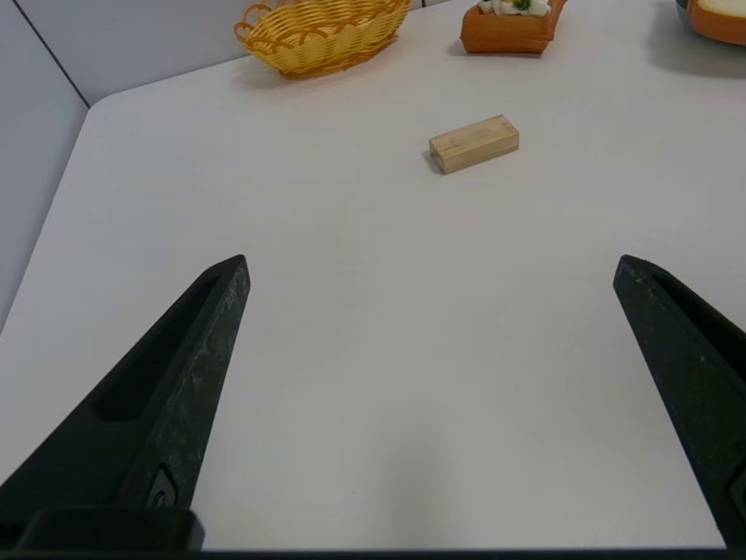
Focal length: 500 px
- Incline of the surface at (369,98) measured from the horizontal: 0°
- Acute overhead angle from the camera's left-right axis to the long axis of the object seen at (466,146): 16°
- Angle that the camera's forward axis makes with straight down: 42°
